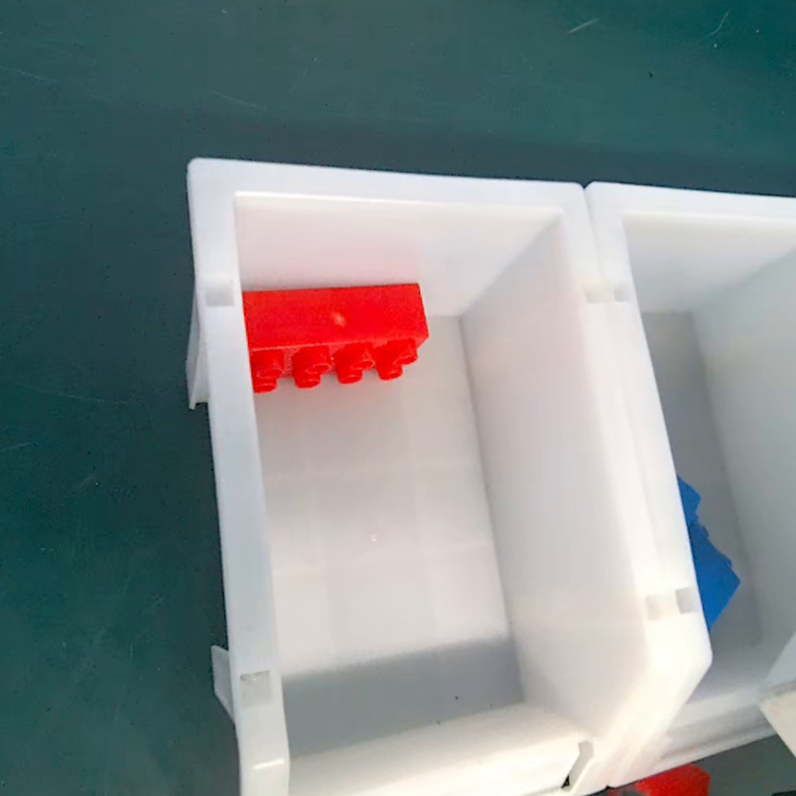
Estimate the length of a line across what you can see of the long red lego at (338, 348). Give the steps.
Physical size: about 3.4 cm
Endpoints: (333, 287), (342, 383)
Size in pixels = sqrt((342 - 333)^2 + (383 - 287)^2) = 96 px
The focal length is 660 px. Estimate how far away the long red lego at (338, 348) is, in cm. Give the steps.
Depth = focal length * physical size / size in pixels = 660 * 3.4 / 96 = 23.4 cm
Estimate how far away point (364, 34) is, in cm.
28.9
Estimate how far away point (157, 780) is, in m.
0.206
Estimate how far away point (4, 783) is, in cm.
19.3
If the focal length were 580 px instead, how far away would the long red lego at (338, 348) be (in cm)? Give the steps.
Depth = focal length * physical size / size in pixels = 580 * 3.4 / 96 = 20.5 cm
